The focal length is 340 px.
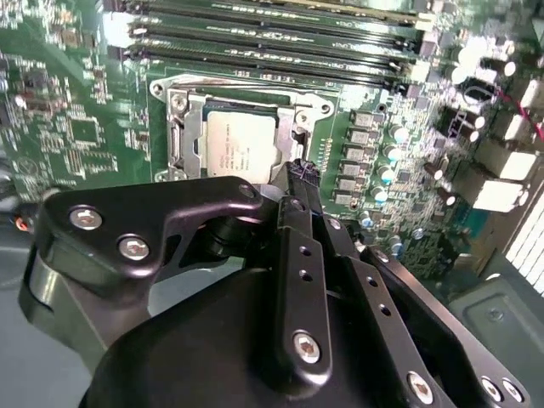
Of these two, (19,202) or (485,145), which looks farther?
(19,202)

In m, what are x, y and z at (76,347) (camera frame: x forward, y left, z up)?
(0.067, 0.039, -0.029)

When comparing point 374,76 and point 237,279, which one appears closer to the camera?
point 237,279

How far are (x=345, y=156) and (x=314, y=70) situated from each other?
5.2 centimetres

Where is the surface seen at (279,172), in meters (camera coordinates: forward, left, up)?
(0.163, -0.004, 0.014)

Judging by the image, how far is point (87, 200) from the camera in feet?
0.249

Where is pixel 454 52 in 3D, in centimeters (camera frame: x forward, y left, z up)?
(17.5, -9.6, 7.9)

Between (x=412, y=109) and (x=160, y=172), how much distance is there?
0.156 m

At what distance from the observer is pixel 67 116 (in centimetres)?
19.4

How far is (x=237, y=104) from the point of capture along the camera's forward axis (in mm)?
187

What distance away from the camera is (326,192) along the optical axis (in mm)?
219

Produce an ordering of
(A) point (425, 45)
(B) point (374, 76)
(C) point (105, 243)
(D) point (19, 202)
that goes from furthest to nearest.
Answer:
(D) point (19, 202), (B) point (374, 76), (A) point (425, 45), (C) point (105, 243)

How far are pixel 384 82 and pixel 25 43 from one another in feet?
0.627

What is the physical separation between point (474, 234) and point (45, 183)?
0.933ft

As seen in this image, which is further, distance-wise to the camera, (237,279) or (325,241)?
(325,241)

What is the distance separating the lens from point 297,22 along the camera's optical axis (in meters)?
0.168

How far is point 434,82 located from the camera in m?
0.184

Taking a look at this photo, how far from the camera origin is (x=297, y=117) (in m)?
0.189

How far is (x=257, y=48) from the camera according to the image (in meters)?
0.174

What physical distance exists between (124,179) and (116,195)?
145 mm

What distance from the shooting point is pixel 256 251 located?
11.2cm

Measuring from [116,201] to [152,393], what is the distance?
0.045m

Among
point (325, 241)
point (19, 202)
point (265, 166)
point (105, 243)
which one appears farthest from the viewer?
point (19, 202)
